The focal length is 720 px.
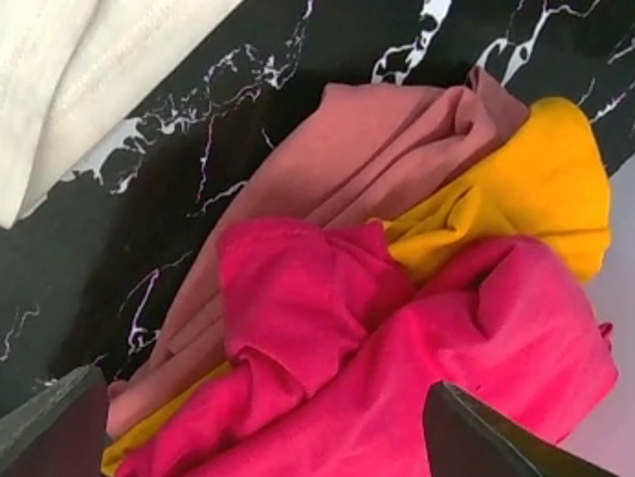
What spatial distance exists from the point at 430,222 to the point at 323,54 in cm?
8.1

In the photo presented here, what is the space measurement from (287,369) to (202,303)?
0.066 m

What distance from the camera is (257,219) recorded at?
0.873ft

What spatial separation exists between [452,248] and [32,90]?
15.8cm

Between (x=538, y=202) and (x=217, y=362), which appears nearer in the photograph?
(x=217, y=362)

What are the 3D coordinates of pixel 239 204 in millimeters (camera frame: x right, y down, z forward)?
(-32, -14, 296)

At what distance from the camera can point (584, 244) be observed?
323 millimetres

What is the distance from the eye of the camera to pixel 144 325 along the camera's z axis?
307 mm

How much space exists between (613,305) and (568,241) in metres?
0.149

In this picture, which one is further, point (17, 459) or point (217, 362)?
point (217, 362)

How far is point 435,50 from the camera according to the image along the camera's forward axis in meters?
0.325

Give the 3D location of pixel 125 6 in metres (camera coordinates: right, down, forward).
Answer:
(-0.065, -0.079, 0.246)

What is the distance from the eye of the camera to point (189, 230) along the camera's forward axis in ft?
0.981

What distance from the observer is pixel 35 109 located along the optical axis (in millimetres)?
239

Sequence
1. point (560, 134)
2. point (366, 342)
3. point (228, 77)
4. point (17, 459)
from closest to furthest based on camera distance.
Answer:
point (17, 459) → point (366, 342) → point (228, 77) → point (560, 134)

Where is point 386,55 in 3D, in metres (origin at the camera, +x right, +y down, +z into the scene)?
(0.028, -0.077, 0.312)

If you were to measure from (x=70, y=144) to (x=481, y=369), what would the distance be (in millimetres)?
169

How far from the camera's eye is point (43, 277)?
273 mm

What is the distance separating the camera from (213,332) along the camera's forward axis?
28.5 cm

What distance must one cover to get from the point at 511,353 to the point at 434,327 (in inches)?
1.38

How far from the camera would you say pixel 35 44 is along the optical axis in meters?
0.232

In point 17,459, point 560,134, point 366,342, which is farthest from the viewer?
point 560,134
